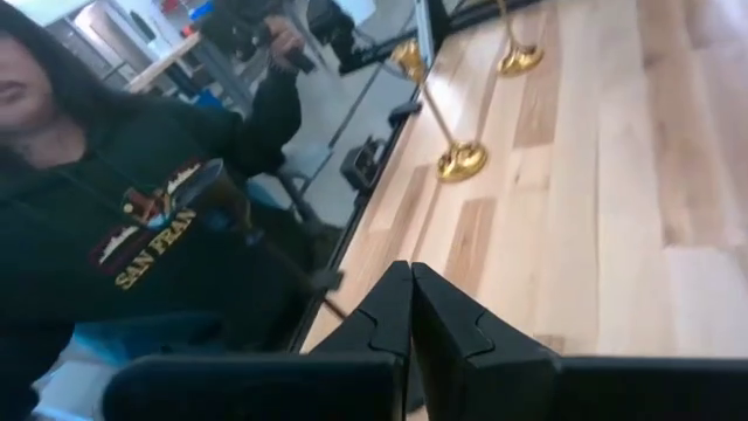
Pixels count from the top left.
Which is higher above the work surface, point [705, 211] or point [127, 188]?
point [127, 188]

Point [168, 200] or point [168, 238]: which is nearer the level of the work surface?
point [168, 238]

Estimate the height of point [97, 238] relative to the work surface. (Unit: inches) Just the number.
6.9

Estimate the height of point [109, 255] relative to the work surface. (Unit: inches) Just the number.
6.2

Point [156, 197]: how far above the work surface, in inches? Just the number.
6.4

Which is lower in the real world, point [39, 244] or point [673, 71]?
point [673, 71]

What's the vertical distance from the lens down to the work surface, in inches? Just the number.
11.2

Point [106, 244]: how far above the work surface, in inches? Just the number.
6.5

